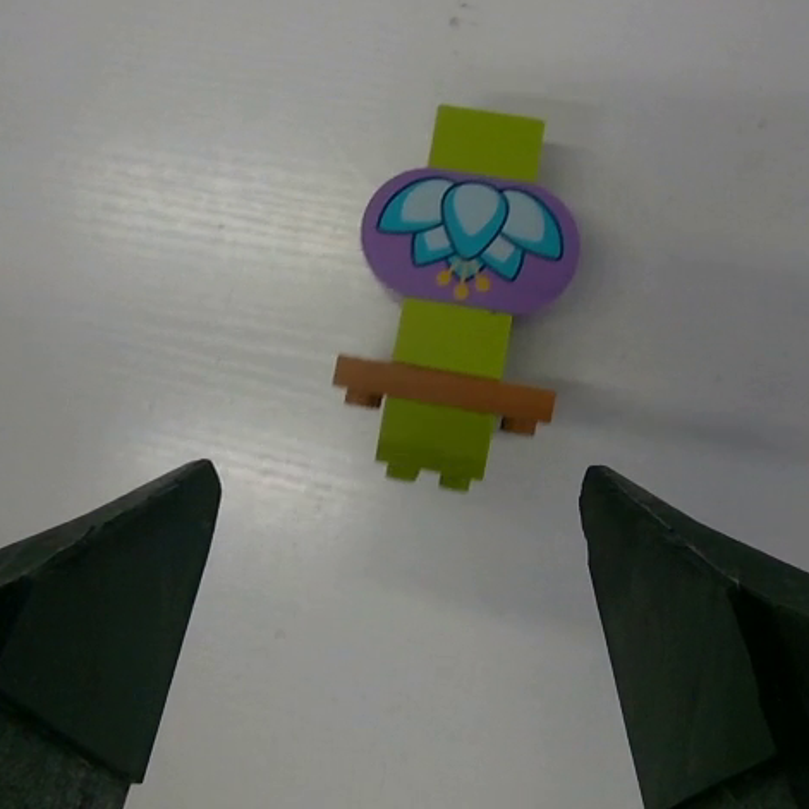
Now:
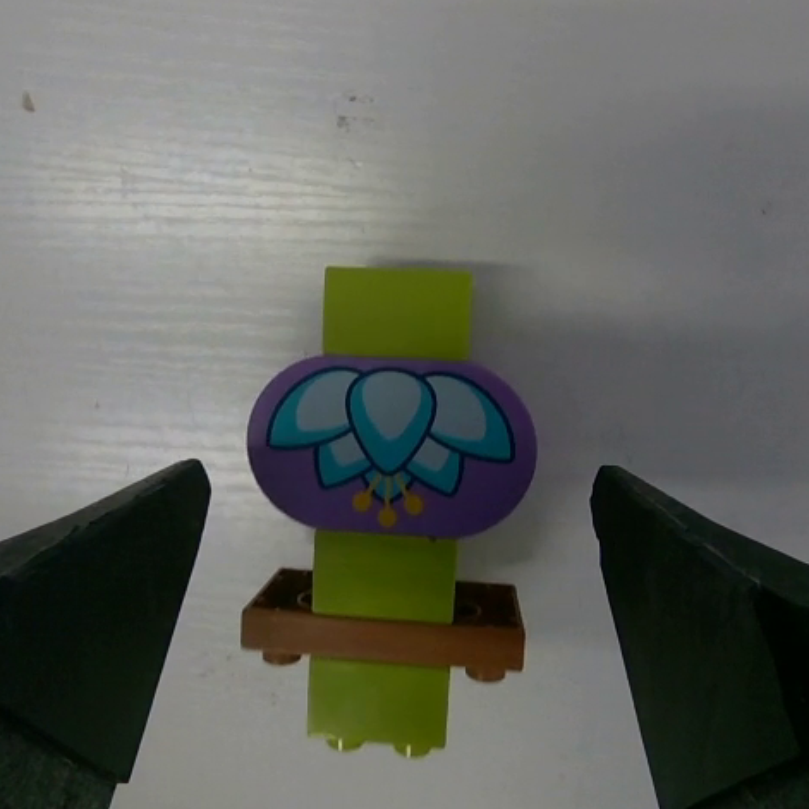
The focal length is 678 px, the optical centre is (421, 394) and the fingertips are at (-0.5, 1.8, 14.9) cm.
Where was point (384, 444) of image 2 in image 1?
[465, 237]
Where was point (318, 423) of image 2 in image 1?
[418, 216]
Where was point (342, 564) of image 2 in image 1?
[421, 324]
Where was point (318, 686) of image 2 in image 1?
[389, 420]
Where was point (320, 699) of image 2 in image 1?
[389, 431]
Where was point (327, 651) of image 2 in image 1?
[399, 393]
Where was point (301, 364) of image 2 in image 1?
[411, 172]
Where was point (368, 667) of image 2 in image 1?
[430, 407]
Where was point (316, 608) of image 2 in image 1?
[395, 358]
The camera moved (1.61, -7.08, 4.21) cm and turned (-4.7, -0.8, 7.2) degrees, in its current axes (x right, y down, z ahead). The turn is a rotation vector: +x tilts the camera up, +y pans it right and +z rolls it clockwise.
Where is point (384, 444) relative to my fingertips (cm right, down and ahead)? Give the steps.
Same point in image 1: (465, 237)
Lens distortion: small
Corrected for the turn = (465, 237) rotated by (4.7, 0.8, -7.2) degrees = (452, 172)
Disparity in y = 172 − 444 = -272 px
Pixels from centre = 172 − 394 = -222 px
Depth = (focal length × move down − pixels from centre × move ahead) ÷ disparity = (678 × (-7.08) − (-222) × 4.21) ÷ (-272) = (-4800.24 − (-934.62)) ÷ (-272) = -3865.62 ÷ (-272) = 14.2 cm
Right of the camera = (x − centre x) × depth ÷ focal length = (384 − 421) × 14.2 ÷ 678 = -0.8 cm
Down from the camera = (y − centre y) × depth ÷ focal length = (444 − 394) × 14.2 ÷ 678 = 1.0 cm
From the fingertips = (right, down, depth) − fingertips = (-0.8, 1.0, 14.2) − (-0.5, 1.8, 14.9) = (-0.3, -0.8, -0.7) cm
Between the fingers? maybe
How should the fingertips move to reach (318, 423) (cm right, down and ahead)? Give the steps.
Same point in image 1: (418, 216)
Lens distortion: small
Corrected for the turn = (418, 216) rotated by (4.7, 0.8, -7.2) degrees = (401, 157)
Disparity in y = 157 − 423 = -266 px
Pixels from centre = 157 − 394 = -237 px
Depth = (focal length × move down − pixels from centre × move ahead) ÷ disparity = (678 × (-7.08) − (-237) × 4.21) ÷ (-266) = (-4800.24 − (-997.77)) ÷ (-266) = -3802.47 ÷ (-266) = 14.3 cm
Right of the camera = (x − centre x) × depth ÷ focal length = (318 − 421) × 14.3 ÷ 678 = -2.2 cm
Down from the camera = (y − centre y) × depth ÷ focal length = (423 − 394) × 14.3 ÷ 678 = 0.6 cm
From the fingertips = (right, down, depth) − fingertips = (-2.2, 0.6, 14.3) − (-0.5, 1.8, 14.9) = (-1.7, -1.2, -0.6) cm
Between the fingers? maybe
